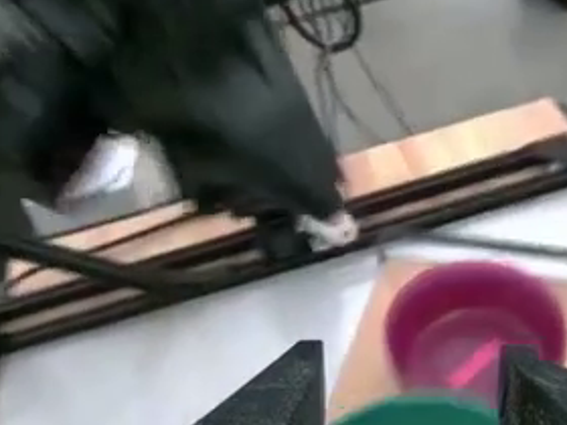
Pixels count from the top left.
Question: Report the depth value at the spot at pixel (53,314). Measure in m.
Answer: Approx. 0.808 m

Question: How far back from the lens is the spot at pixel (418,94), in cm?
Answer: Approx. 284.3 cm

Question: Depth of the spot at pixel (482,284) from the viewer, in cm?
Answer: Approx. 46.2 cm

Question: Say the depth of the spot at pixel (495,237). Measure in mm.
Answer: Approx. 772 mm

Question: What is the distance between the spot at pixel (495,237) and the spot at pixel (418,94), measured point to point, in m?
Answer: Approx. 2.166 m

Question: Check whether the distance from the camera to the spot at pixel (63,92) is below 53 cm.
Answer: Yep

